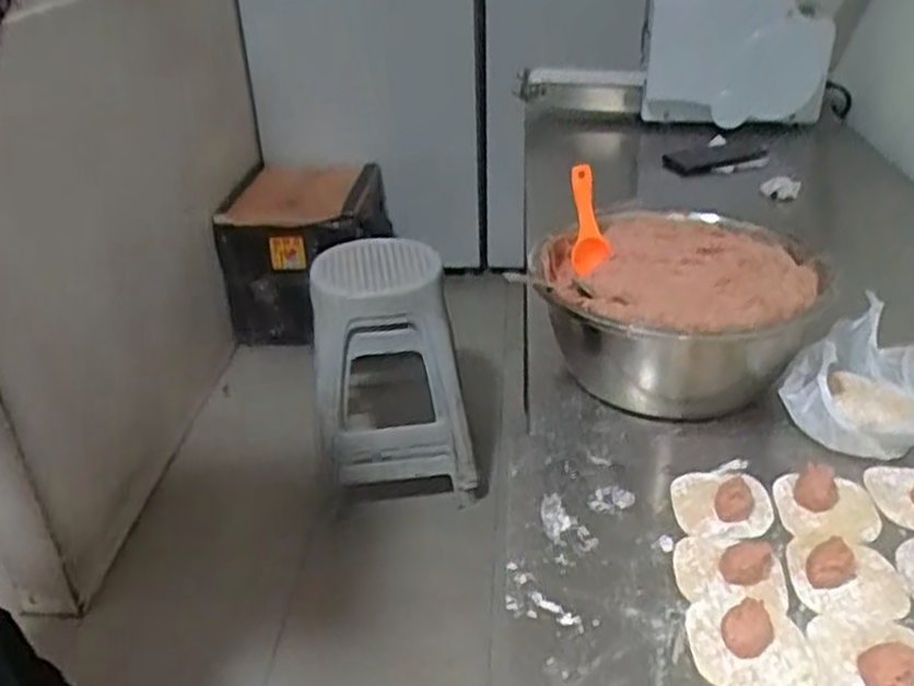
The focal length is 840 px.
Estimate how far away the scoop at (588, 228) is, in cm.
84.4
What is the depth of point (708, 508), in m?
0.675
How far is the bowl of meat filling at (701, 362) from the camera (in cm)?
82.4
